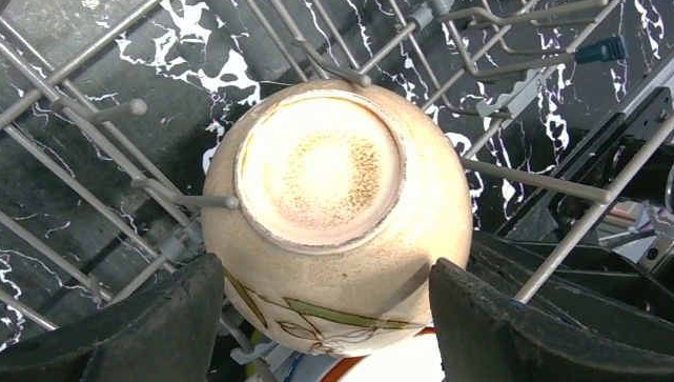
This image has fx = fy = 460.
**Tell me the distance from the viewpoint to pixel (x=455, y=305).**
4.6 inches

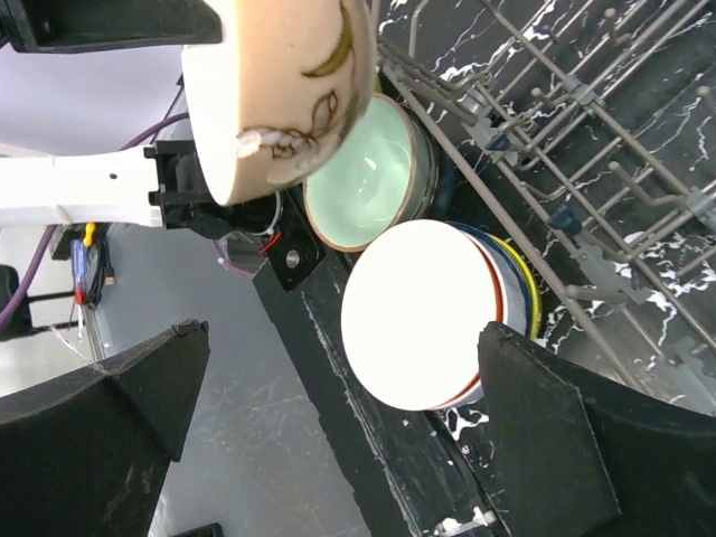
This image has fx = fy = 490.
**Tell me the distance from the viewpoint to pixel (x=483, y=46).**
16.0 inches

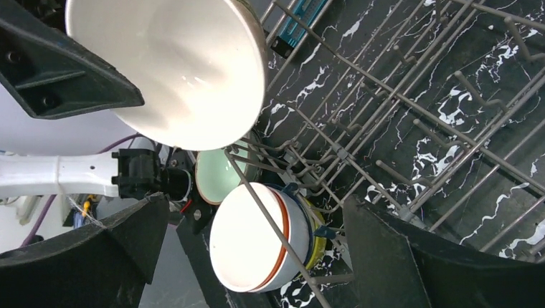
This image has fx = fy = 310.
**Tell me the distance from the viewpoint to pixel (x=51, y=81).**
7.3 inches

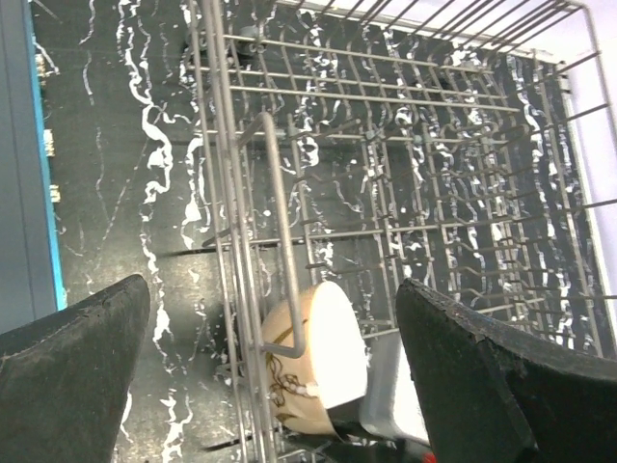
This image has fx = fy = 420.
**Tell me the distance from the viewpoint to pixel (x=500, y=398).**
3.3 inches

